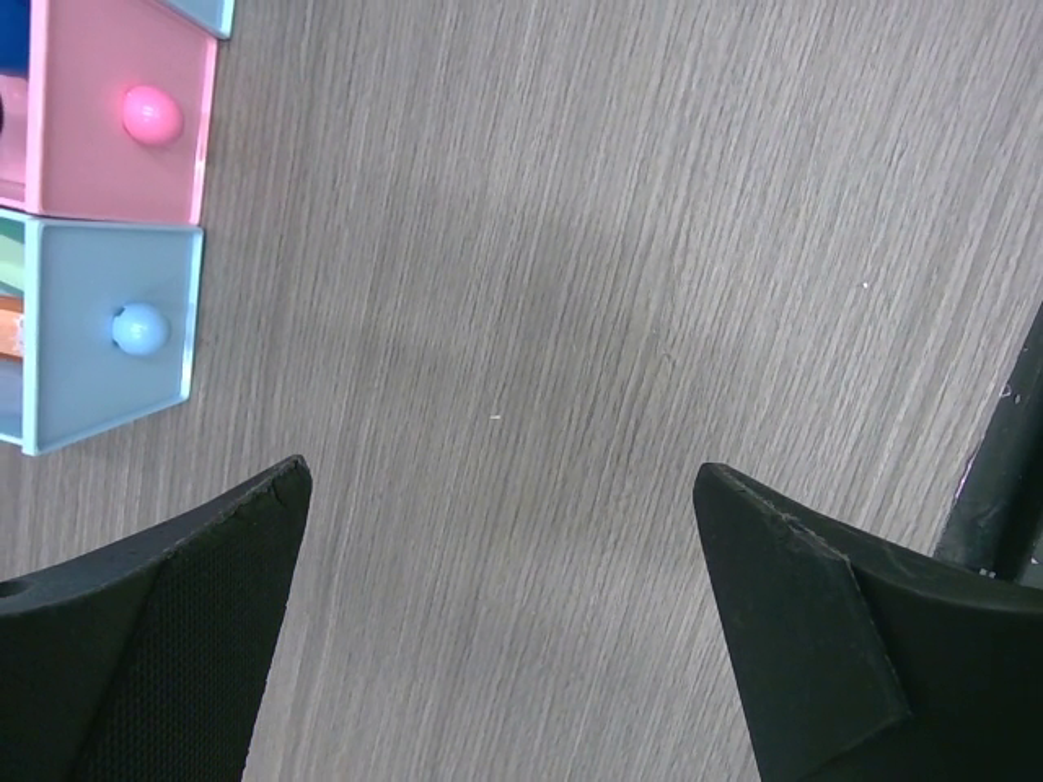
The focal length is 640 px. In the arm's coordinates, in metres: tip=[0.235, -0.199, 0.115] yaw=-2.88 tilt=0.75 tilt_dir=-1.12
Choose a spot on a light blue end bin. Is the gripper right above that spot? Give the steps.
Light blue end bin: pixel (110, 297)
Spot straight below the gripper: (557, 403)
Offset right in the image ≈ -0.147 m
Offset up in the image ≈ 0.042 m
Image right, in the arm's axes = (cos(yaw), sin(yaw)) = (cos(-2.88), sin(-2.88)) = (-0.966, -0.259)
Image up, in the arm's axes = (-sin(yaw), cos(yaw)) = (0.259, -0.966)
Move = offset right × image right + offset up × image up = -0.147 × (-0.966, -0.259) + 0.042 × (0.259, -0.966) = (0.153, -0.002) m
Goal = tip + move = (0.235, -0.199) + (0.153, -0.002) = (0.388, -0.201) m
Distance to move = √(0.153² + (-0.002)²) = 0.153 m
Lined up (within 0.02 m)? 0.153 ≥ 0.02, so no
